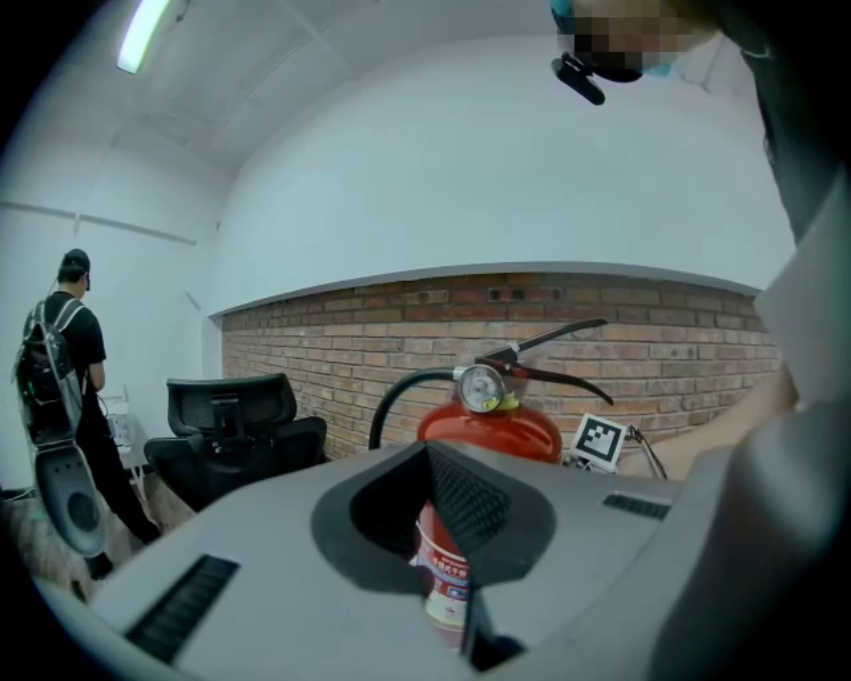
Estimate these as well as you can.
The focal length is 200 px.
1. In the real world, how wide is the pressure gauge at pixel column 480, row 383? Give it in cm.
Best guess: 3.3 centimeters.
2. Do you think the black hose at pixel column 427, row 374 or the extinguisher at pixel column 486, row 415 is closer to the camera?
The extinguisher is closer to the camera.
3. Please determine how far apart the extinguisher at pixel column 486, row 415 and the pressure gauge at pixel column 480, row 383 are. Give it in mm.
Estimated: 26 millimeters.
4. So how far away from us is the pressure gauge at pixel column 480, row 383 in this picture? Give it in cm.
14.7 centimeters, roughly.
